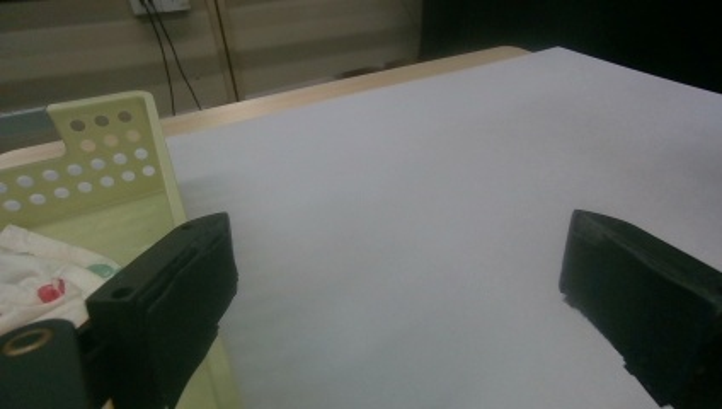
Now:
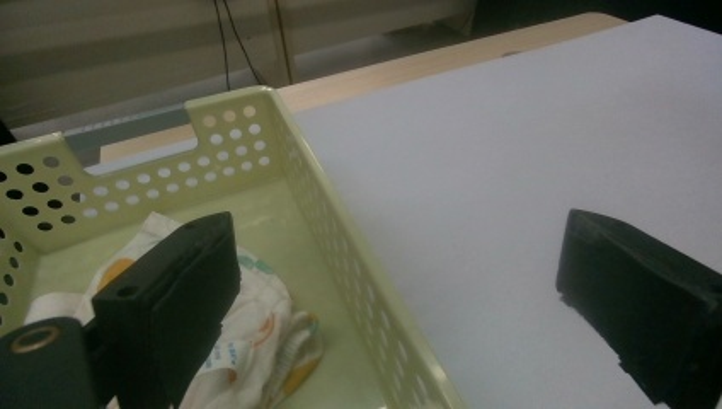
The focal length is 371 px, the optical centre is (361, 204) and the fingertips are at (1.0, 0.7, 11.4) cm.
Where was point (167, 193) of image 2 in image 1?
[32, 204]
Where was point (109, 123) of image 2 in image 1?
out of view
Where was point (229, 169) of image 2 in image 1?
[106, 179]
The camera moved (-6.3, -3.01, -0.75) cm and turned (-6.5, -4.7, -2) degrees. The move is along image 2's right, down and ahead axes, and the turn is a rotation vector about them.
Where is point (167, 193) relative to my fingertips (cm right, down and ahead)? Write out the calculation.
Match in image 1: (32, 204)
Lens distortion: small
Without the rotation = (32, 204) rotated by (6.5, 4.7, 2) degrees = (81, 153)
Shift in x = 81 − 167 = -86 px
Pixels from centre = 81 − 361 = -280 px
Depth = (focal length × move right − pixels from centre × move ahead) ÷ shift = (371 × (-6.3) − (-280) × (-0.75)) ÷ (-86) = (-2337.3 − 210) ÷ (-86) = -2547.3 ÷ (-86) = 29.6 cm
Right of the camera = (x − centre x) × depth ÷ focal length = (167 − 361) × 29.6 ÷ 371 = -15.5 cm
Down from the camera = (y − centre y) × depth ÷ focal length = (193 − 204) × 29.6 ÷ 371 = -0.9 cm
From the fingertips = (right, down, depth) − fingertips = (-15.5, -0.9, 29.6) − (1.0, 0.7, 11.4) = (-16.5, -1.6, 18.2) cm
Would closing now pinch that exact spot? no
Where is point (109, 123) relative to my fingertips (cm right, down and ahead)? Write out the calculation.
Match in image 1: out of view, so can't triangulate
Estimated depth ≈ 25.4 cm
Right of the camera ≈ -17.4 cm
Down from the camera ≈ -5.6 cm
From the fingertips = (right, down, depth) − fingertips = (-17.4, -5.6, 25.4) − (1.0, 0.7, 11.4) = (-18.4, -6.3, 14.0) cm
Would closing now pinch that exact spot? no
